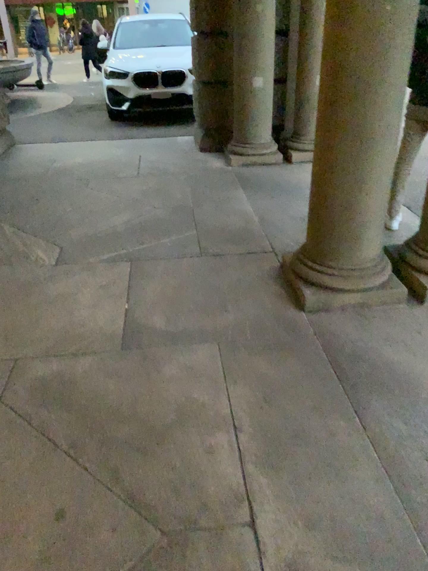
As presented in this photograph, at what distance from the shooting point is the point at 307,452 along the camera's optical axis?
5.83 ft

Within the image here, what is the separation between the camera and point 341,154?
2359mm

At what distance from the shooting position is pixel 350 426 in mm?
1893

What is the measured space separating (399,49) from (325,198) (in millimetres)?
753

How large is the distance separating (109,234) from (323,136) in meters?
1.87

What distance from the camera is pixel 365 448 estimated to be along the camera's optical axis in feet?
5.88

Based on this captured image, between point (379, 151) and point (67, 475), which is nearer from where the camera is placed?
point (67, 475)

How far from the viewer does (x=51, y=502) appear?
63.6 inches

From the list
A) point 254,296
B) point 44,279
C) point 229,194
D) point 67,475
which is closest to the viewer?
point 67,475

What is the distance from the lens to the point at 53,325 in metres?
2.55

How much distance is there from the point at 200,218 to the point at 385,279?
165 cm

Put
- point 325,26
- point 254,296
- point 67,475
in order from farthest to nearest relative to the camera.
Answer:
point 254,296 > point 325,26 > point 67,475

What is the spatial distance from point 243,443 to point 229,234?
201 cm

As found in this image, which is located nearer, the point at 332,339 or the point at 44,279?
the point at 332,339

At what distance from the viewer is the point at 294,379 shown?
7.04 feet

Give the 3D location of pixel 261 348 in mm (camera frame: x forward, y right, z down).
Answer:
(2352, 237, 340)

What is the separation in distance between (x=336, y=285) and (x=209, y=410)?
1.10 metres

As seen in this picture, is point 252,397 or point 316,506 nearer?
point 316,506

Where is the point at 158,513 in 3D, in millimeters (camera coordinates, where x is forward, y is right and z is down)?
(1572, -182, 774)

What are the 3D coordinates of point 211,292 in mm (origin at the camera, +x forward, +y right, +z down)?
(2834, -8, 77)

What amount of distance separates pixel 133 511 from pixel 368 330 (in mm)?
1485

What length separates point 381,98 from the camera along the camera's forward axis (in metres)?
2.19

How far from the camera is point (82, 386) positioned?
212 centimetres
